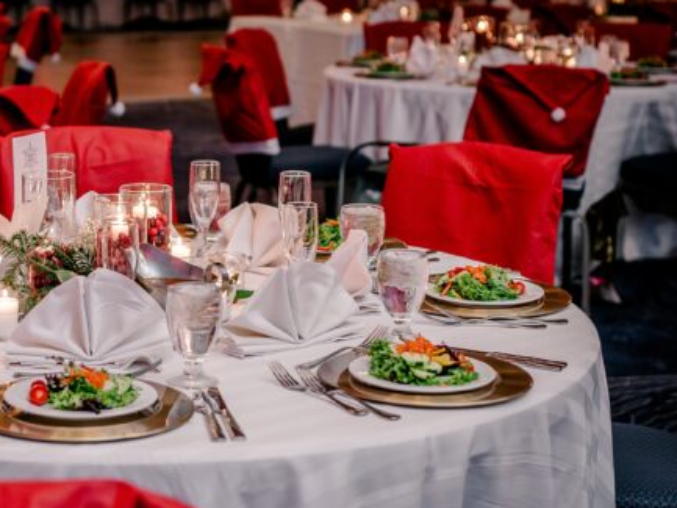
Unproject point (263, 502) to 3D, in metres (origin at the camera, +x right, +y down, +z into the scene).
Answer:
(-0.10, 0.33, 2.10)

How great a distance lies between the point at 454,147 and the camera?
3.70 meters

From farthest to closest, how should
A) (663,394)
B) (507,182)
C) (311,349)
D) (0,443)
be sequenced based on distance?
(663,394) > (507,182) > (311,349) > (0,443)

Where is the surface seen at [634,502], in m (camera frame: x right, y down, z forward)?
(0.52, 0.44, 2.84)

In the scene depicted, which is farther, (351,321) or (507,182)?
(507,182)

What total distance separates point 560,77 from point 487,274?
2768mm

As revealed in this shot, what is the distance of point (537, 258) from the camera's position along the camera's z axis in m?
3.58

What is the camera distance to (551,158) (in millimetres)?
3645

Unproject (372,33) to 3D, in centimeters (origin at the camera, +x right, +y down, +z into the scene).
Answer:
(19, -121, 842)

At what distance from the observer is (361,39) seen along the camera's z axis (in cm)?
944

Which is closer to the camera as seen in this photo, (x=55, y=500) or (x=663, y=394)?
(x=55, y=500)

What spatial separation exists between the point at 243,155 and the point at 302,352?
12.5ft

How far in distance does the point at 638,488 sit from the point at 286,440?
956 millimetres

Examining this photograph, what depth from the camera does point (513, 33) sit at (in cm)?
766

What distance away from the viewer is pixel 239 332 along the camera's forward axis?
2.68 metres

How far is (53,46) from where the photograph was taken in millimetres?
8809

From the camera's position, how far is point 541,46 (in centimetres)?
726

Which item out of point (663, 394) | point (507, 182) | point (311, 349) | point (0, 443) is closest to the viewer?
point (0, 443)

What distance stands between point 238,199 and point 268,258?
4.66 metres

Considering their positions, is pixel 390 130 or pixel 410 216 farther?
pixel 390 130

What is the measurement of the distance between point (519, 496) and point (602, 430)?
0.30 m

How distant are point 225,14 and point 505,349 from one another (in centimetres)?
1760

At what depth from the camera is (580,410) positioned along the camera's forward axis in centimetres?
248
